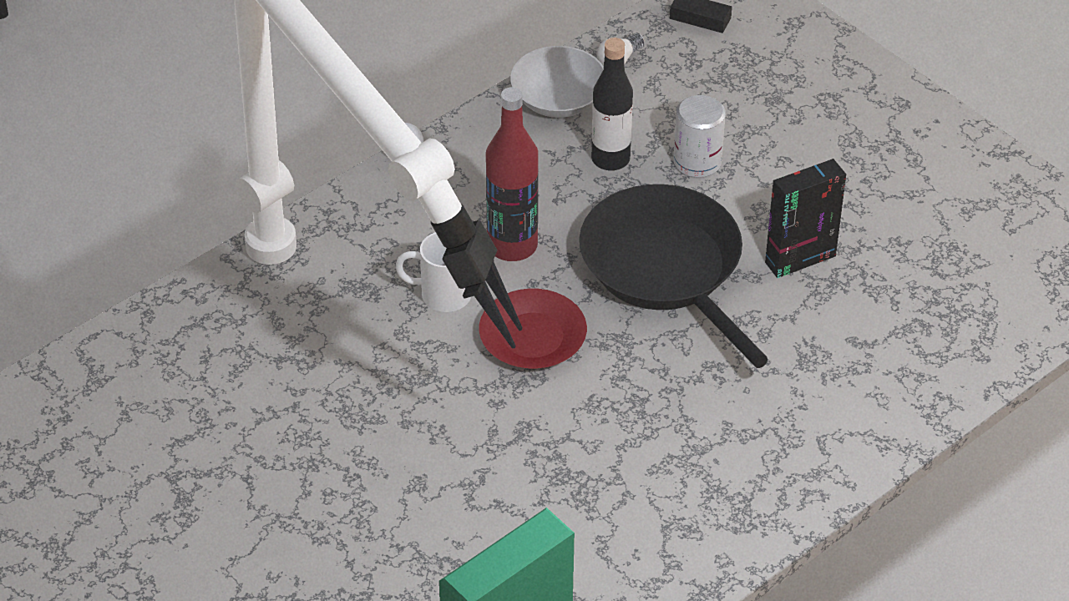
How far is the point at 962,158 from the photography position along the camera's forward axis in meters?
4.04

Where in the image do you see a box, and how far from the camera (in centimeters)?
(701,13), 422.2 centimeters

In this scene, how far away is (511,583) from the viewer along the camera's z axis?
2579 mm

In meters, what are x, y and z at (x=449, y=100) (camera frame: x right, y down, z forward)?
(-0.166, -0.391, 5.118)

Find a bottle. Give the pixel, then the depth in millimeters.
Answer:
(612, 111), 3923 millimeters

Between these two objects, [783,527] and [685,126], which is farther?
[685,126]

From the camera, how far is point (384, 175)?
157.67 inches

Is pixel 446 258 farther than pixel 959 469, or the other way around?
pixel 959 469

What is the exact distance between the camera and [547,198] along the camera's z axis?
3.97 meters

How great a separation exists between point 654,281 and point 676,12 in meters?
0.59

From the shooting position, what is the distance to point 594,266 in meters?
3.85

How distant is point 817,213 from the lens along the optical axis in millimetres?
3797

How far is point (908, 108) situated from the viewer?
4.11 meters

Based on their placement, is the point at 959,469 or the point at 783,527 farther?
the point at 959,469

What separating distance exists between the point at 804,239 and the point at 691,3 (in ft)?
1.92

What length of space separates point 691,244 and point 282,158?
133.0cm

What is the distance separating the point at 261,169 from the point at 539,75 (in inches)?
22.99

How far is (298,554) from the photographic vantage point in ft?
11.52

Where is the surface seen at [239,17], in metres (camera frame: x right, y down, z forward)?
(-0.399, -0.382, 3.539)
